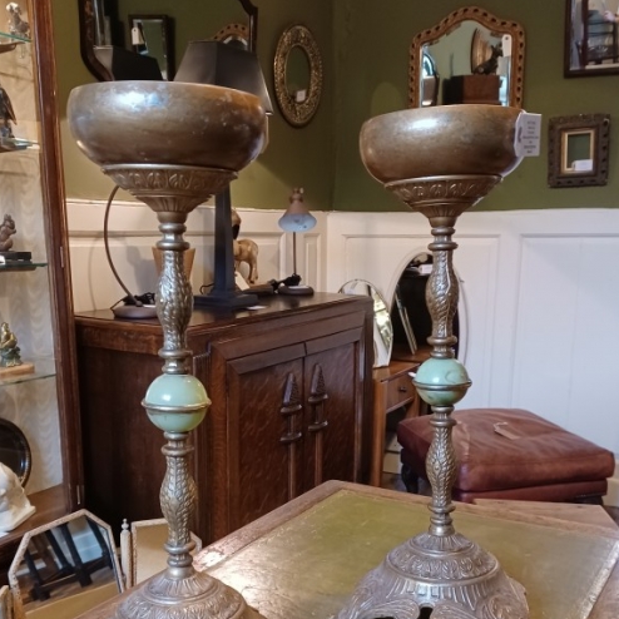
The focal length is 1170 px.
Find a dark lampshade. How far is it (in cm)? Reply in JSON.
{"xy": [223, 69], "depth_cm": 344.8}
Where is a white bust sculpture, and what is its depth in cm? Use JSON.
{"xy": [3, 499], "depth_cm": 303.0}
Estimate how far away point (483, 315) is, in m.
4.973
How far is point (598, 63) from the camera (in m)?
4.475
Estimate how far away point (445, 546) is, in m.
2.058
